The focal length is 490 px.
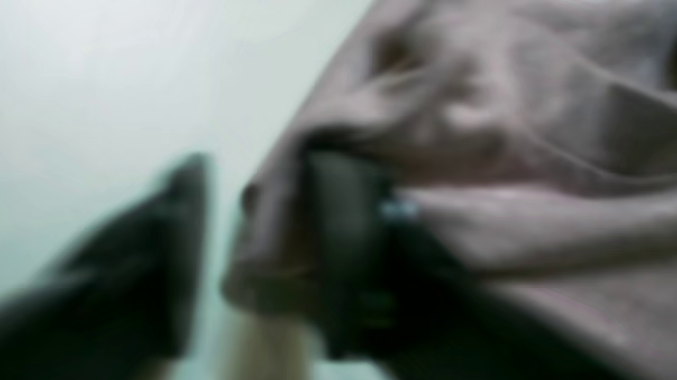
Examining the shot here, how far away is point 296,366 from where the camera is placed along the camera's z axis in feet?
0.41

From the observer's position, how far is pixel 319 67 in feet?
0.45

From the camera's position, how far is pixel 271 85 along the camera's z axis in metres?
0.13

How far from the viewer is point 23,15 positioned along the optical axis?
97 mm

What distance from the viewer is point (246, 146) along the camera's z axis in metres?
0.12

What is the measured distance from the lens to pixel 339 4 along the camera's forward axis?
0.14 m

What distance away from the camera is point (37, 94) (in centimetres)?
9.7

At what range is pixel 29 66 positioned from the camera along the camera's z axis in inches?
3.80
